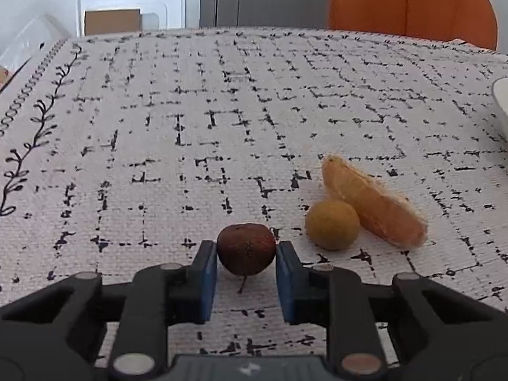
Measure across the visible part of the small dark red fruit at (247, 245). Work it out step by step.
Real size ≈ 2.4 cm
Endpoints: (224, 267), (267, 227)
Size in the image = √((267 - 224)² + (267 - 227)²) = 59 px
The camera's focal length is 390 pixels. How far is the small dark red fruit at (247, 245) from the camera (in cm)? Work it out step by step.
Depth = focal length · real size / size in the image = 390 · 2.4 / 59 = 15.9 cm
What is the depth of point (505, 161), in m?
0.269
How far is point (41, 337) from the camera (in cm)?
6.0
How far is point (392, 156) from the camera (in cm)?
26.1
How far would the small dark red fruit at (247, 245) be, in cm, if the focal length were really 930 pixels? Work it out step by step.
Depth = focal length · real size / size in the image = 930 · 2.4 / 59 = 37.8 cm
